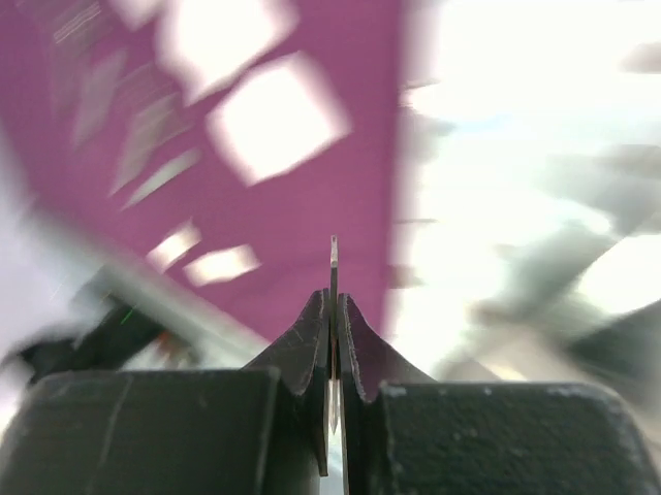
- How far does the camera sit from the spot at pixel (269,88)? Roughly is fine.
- 22 centimeters
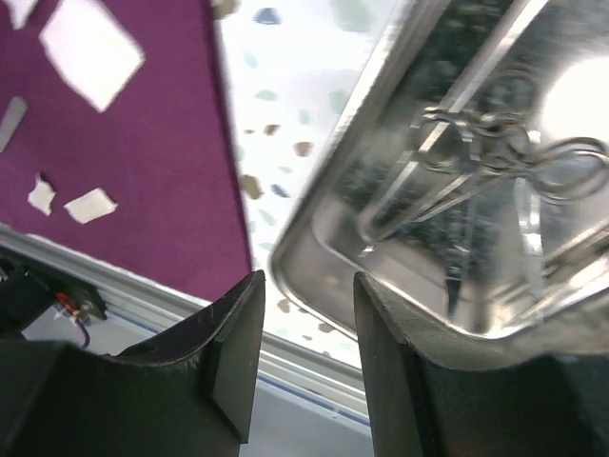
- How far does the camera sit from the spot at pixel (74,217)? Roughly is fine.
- 36 centimeters
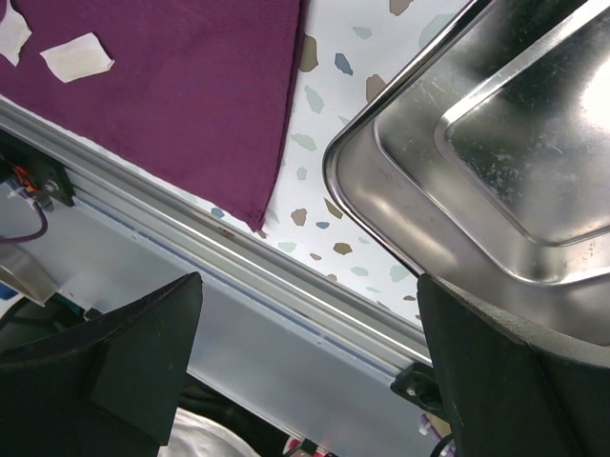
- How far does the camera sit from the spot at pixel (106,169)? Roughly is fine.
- 36 centimeters
